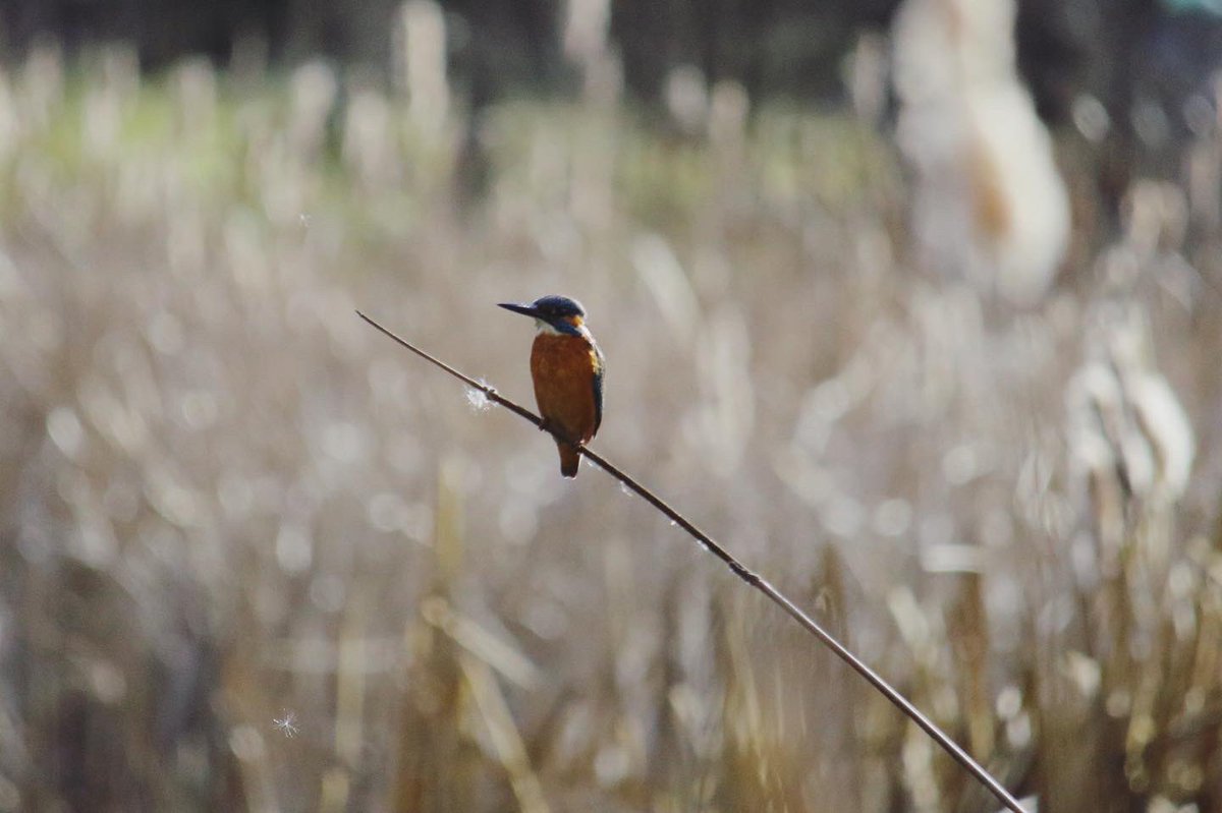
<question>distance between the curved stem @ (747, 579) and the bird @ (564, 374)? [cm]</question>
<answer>21.5</answer>
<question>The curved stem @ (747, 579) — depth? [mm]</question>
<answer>1563</answer>
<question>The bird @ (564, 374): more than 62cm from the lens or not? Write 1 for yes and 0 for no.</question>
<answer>1</answer>
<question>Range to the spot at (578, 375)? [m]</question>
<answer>1.467</answer>
